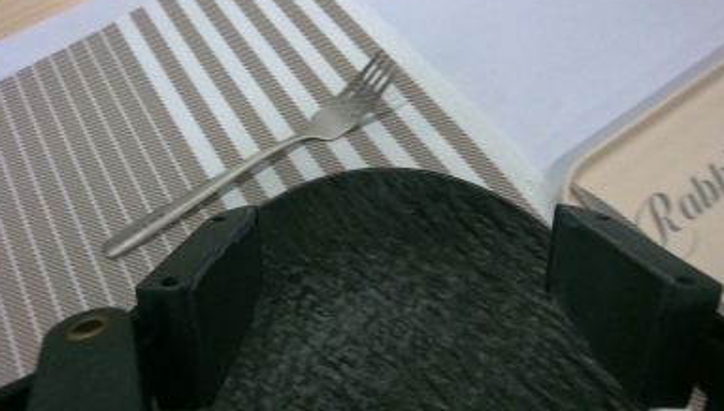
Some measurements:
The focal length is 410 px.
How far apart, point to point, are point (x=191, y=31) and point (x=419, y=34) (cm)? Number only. 16.0
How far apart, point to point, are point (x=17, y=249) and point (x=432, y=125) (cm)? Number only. 24.7
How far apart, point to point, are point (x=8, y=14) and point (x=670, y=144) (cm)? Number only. 46.1
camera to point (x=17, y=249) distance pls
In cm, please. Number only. 23.5
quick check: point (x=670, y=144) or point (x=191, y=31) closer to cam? point (x=670, y=144)
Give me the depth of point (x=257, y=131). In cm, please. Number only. 25.1
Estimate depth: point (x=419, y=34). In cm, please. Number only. 27.0
